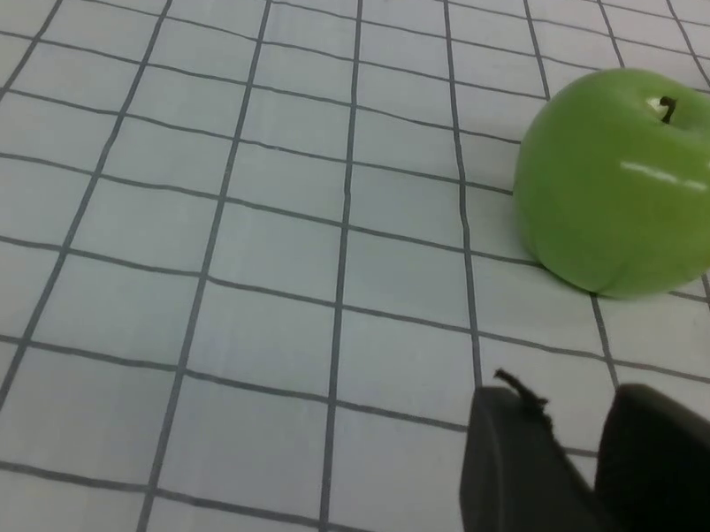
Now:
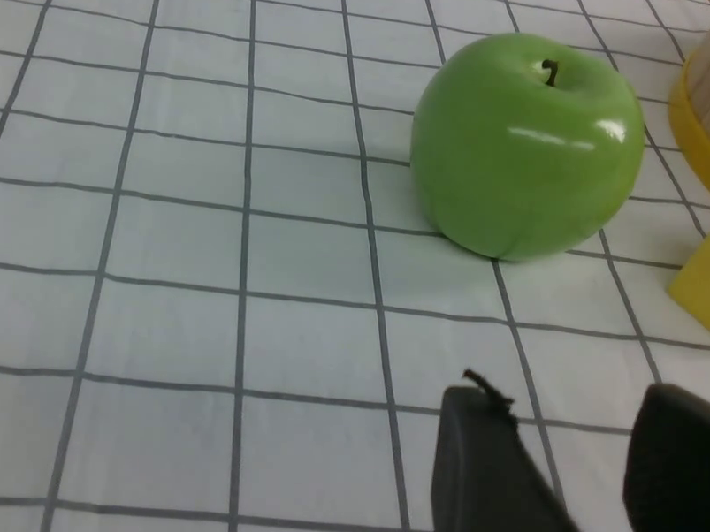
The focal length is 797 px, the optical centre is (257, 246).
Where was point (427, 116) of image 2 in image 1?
[535, 145]
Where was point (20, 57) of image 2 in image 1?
[136, 64]
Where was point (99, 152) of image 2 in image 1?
[206, 159]
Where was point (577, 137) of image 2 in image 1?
[691, 176]
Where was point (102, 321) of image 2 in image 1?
[203, 321]
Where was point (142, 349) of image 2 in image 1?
[241, 352]
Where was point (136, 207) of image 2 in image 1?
[239, 214]
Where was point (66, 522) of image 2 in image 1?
[164, 511]
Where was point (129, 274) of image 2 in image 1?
[230, 278]
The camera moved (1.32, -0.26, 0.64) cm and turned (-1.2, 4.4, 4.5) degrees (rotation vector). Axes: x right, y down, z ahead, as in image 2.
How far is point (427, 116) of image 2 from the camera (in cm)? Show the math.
In image 1: (535, 145)
Lens distortion: small
Without the rotation = (535, 145) rotated by (1.2, -4.4, -4.5) degrees = (460, 112)
Shift in x = 460 - 427 = 33 px
Pixels from centre = 460 - 257 = 203 px
Depth = (focal length * move right - pixels from centre * move ahead) / shift = (797 * 1.32 - 203 * 0.64) / 33 = (1052.04 - 129.92) / 33 = 922.12 / 33 = 27.9 cm
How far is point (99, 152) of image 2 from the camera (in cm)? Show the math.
In image 1: (206, 159)
Lens distortion: small
Without the rotation = (206, 159) rotated by (1.2, -4.4, -4.5) degrees = (137, 148)
Shift in x = 137 - 99 = 38 px
Pixels from centre = 137 - 257 = -120 px
Depth = (focal length * move right - pixels from centre * move ahead) / shift = (797 * 1.32 - (-120) * 0.64) / 38 = (1052.04 - (-76.8)) / 38 = 1128.84 / 38 = 29.7 cm
